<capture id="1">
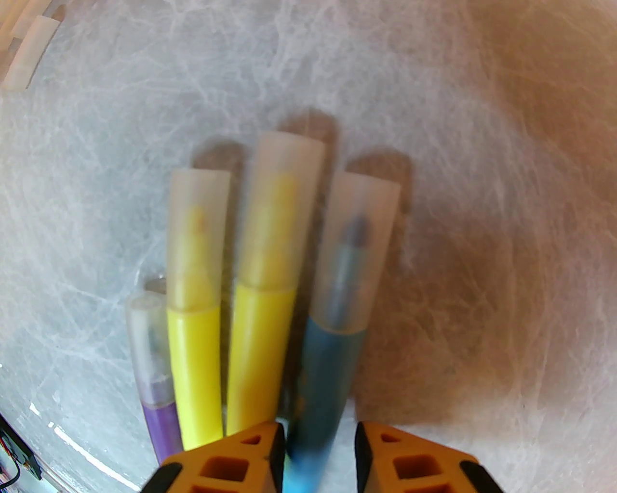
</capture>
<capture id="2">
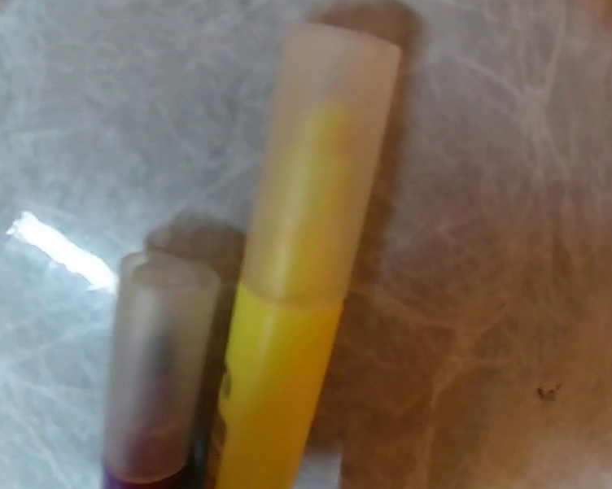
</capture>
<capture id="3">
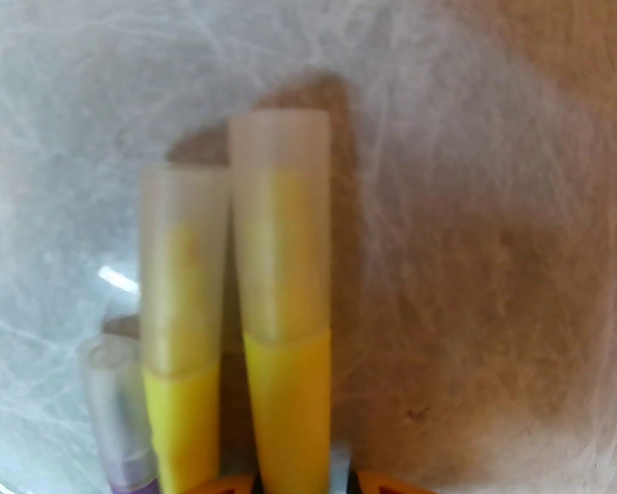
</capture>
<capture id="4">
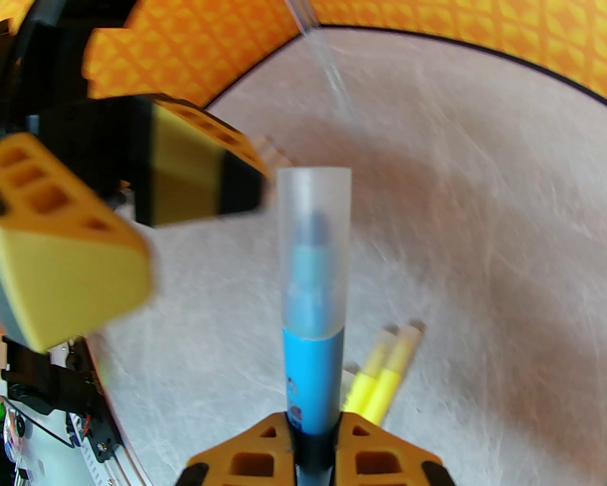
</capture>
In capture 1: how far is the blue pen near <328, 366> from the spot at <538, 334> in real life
68 millimeters
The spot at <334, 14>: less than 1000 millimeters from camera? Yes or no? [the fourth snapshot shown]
yes
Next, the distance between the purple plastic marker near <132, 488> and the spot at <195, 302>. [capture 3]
55 millimeters
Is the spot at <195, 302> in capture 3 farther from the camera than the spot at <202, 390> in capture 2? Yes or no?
no
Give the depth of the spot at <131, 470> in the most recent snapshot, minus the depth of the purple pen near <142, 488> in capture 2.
170 millimeters
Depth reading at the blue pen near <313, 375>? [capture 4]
71 millimeters
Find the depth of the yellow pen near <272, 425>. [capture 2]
77 millimeters
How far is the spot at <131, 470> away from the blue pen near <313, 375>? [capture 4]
347 millimeters
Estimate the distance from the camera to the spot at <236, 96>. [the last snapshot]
500 millimeters
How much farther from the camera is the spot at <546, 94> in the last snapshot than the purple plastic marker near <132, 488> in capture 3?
187 millimeters
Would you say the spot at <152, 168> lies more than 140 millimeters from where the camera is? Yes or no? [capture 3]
no
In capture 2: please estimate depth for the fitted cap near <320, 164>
69 millimeters
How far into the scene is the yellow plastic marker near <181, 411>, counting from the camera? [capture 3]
69 millimeters
